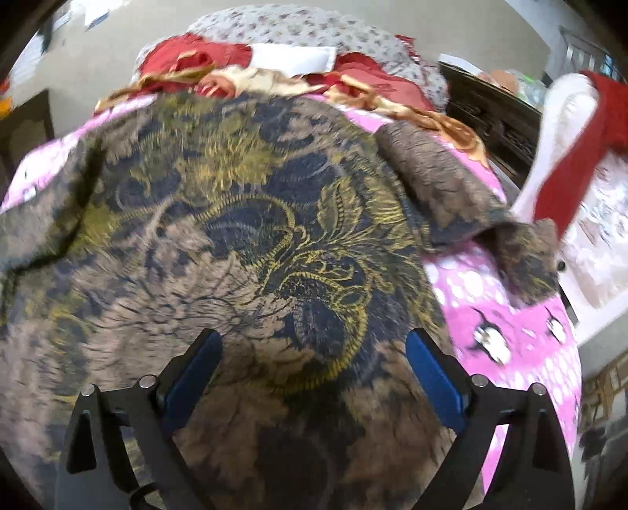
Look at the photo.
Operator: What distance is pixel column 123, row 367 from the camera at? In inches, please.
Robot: 3.8 in
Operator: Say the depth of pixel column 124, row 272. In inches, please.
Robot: 5.3 in
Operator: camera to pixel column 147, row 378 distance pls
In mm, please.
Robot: 63 mm
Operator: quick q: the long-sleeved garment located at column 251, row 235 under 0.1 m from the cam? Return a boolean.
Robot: False
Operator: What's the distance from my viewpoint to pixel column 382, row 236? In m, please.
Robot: 0.178 m
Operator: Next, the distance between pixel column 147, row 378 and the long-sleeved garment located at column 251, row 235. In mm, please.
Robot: 119 mm
